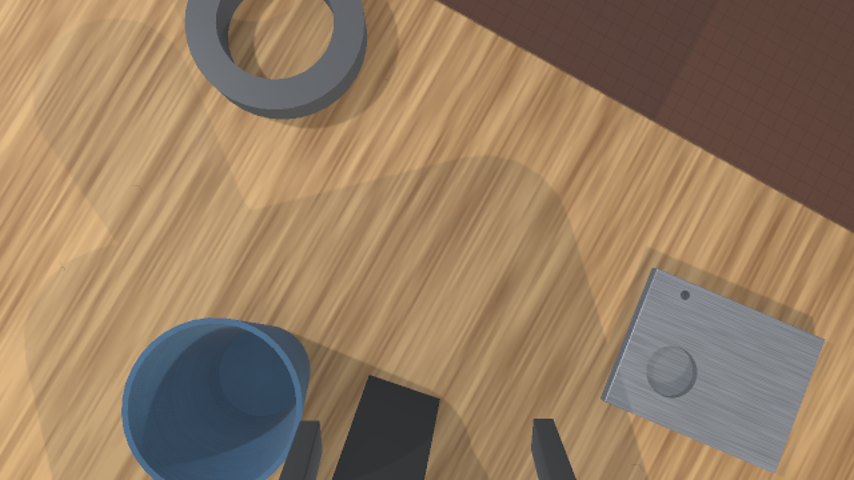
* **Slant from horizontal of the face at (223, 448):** 82°
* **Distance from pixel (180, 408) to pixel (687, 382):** 32.3 centimetres
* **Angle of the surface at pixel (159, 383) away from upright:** 8°
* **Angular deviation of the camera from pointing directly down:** 3°
